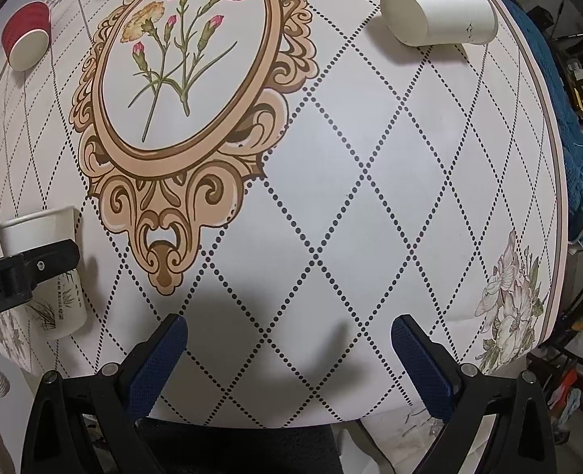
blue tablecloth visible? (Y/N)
N
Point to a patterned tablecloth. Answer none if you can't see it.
371,172
